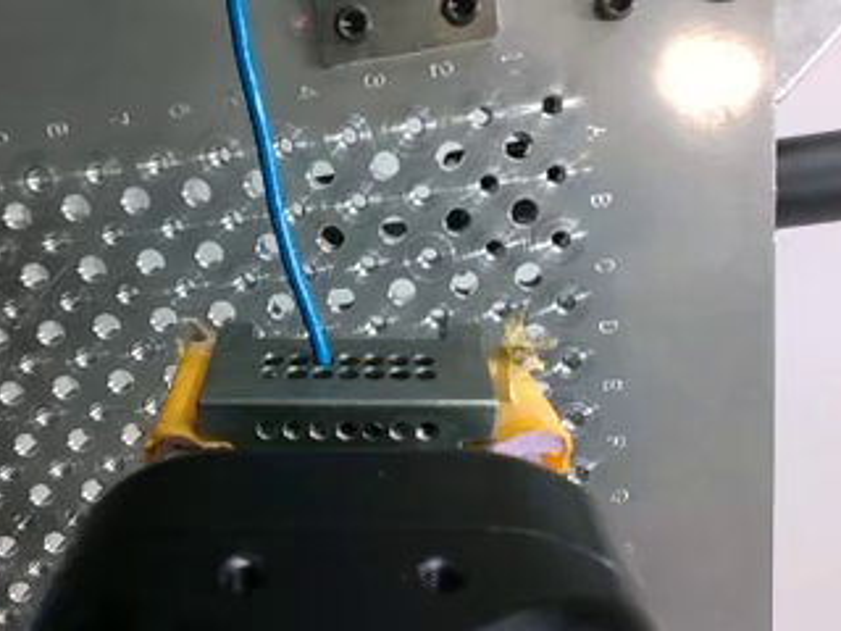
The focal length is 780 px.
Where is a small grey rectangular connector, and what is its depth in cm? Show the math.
Pixel: (403, 393)
Edge pixels: (206, 385), (490, 385)
Span in the image = 490 − 206 = 284 px
Real span ≈ 4.2 cm
Depth = focal length × real span / span in the image = 780 × 4.2 / 284 = 11.5 cm
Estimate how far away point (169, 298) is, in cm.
26.1
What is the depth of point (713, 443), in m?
0.257
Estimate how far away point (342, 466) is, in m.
0.085
